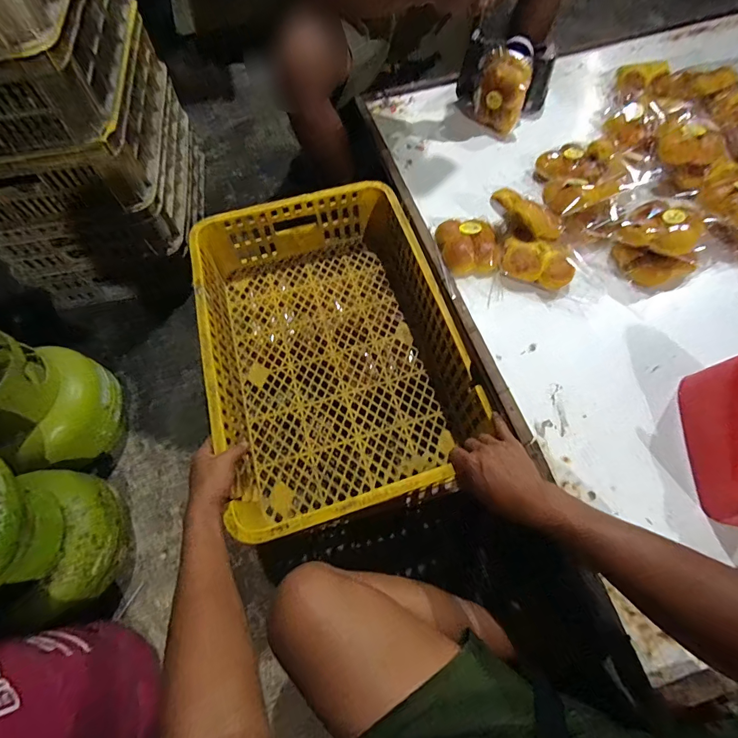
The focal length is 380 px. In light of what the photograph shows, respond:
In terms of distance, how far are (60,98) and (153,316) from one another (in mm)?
518

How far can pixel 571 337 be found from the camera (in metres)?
0.61

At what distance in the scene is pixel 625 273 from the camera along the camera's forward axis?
659 millimetres

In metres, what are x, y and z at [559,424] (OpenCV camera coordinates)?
(0.276, 0.080, 0.545)

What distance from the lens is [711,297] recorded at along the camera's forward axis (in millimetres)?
639

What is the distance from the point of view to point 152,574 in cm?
74.2

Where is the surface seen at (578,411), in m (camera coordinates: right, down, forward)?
(0.308, 0.062, 0.555)

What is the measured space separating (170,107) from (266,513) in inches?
43.98

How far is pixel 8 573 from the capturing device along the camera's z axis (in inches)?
19.82

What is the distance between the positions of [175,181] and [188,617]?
39.07 inches

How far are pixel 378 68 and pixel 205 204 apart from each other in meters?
0.62

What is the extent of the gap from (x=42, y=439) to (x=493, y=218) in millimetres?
926

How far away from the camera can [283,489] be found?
64.8cm

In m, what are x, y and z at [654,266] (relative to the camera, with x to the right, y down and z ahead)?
(0.476, -0.170, 0.628)

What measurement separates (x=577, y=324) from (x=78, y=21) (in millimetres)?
1006

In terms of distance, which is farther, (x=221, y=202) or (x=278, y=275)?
(x=221, y=202)

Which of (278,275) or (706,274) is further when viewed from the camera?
(278,275)

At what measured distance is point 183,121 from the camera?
113.0 centimetres

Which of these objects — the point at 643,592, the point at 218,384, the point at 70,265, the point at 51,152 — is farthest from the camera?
the point at 70,265

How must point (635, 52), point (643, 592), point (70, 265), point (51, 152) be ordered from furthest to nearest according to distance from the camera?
point (635, 52)
point (70, 265)
point (51, 152)
point (643, 592)

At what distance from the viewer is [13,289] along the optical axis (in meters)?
1.02

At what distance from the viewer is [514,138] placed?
2.768 feet
